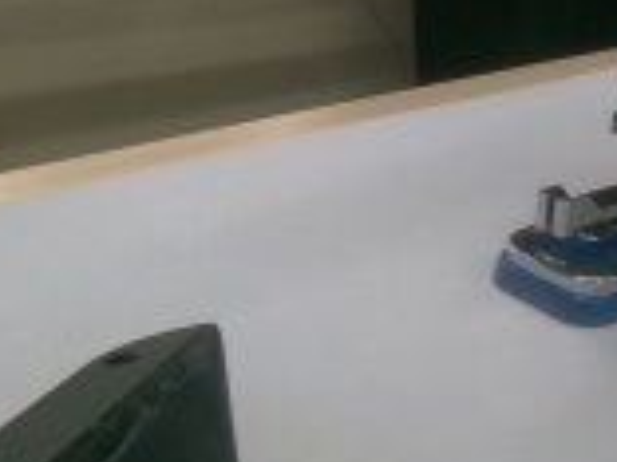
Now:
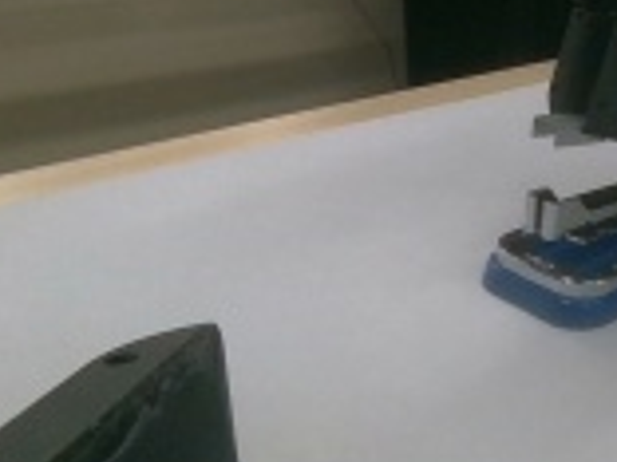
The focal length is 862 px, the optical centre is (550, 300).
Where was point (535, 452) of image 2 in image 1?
[546, 449]
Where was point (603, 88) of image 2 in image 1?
moved
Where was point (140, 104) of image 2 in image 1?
[150, 101]
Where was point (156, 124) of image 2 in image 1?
[166, 121]
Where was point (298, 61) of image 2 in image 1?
[308, 58]
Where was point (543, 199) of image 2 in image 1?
[555, 196]
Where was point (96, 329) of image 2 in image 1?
[109, 324]
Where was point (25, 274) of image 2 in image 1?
[38, 269]
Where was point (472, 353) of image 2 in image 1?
[482, 350]
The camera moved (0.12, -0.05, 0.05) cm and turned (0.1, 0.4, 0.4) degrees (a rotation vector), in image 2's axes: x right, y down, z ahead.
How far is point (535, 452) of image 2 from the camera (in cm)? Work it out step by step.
Match in image 1: (546, 449)
Lens distortion: small
Corrected for the turn = (546, 449) rotated by (-0.1, -0.4, -0.4) degrees = (541, 451)
Shift in x = 541 - 535 = 6 px, too small to triangulate
Depth by eye ≈ 24.4 cm
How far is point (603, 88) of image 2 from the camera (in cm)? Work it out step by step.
Match in image 1: it moved, so can't triangulate
Depth by eye ≈ 29.5 cm
